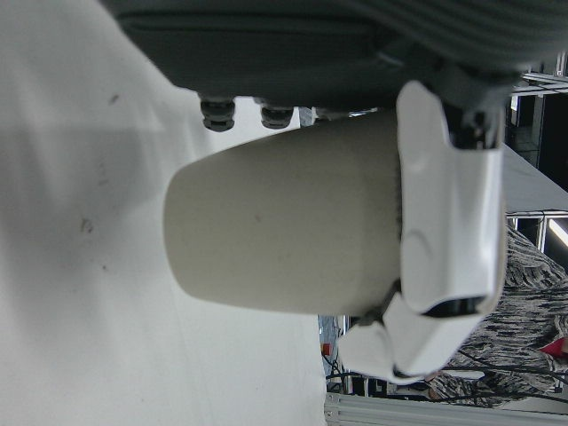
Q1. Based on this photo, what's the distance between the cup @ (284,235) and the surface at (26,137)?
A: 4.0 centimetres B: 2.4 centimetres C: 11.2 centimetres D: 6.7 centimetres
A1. C

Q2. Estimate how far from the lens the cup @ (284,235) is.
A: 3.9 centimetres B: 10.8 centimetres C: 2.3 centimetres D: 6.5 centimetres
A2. B

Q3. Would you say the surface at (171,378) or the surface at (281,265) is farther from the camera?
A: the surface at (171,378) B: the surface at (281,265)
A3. A

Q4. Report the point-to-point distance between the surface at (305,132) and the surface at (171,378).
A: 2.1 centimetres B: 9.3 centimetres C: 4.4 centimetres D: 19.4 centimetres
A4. D

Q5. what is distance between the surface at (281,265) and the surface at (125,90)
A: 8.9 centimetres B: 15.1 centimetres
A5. B

